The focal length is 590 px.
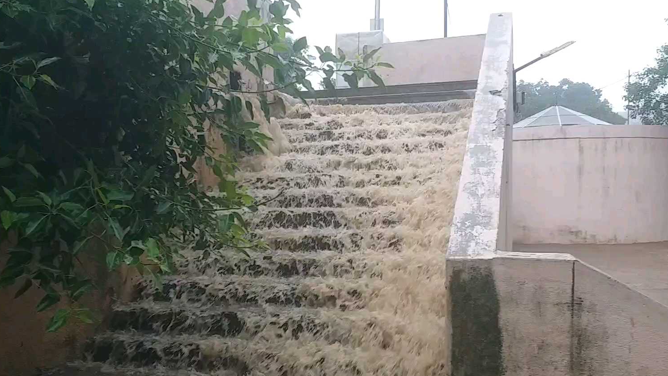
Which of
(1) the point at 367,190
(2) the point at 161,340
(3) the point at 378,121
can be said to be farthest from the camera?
(3) the point at 378,121

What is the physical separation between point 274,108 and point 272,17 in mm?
4772

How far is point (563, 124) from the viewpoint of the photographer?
1331 cm

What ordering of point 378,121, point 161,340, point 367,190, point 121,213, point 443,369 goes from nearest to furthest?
1. point 121,213
2. point 443,369
3. point 161,340
4. point 367,190
5. point 378,121

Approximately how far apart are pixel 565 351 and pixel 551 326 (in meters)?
0.15

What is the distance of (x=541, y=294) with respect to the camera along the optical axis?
10.7ft

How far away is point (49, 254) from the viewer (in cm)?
265

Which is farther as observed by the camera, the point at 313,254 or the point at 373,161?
the point at 373,161

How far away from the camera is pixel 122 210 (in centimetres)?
270

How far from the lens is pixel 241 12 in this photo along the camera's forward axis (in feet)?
9.29

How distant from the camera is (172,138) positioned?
138 inches

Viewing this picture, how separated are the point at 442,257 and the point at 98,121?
2689mm

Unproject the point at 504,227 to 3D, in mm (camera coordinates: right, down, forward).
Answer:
(1618, 378, 5626)

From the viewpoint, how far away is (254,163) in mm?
6726

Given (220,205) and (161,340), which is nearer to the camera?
(220,205)

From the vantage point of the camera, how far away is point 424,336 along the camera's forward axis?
12.8ft

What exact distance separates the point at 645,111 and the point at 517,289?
12.5 metres

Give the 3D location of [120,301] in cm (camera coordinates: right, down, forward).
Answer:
(-180, 96, 488)

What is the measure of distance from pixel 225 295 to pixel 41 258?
7.12 feet

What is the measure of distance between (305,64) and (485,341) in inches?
76.4

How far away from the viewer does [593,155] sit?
34.8ft

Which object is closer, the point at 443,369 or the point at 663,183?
the point at 443,369

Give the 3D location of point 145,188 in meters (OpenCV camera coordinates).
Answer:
(-0.94, 0.00, 2.91)
